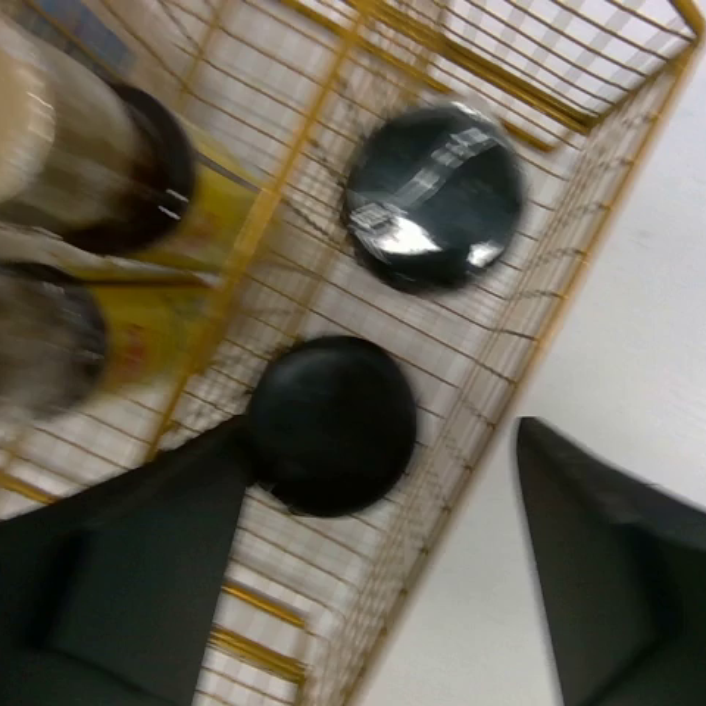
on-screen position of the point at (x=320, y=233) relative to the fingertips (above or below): above
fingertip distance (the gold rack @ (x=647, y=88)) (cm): 13.7
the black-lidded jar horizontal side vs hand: left
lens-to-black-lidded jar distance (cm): 12.7
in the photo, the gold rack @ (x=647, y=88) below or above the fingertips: above
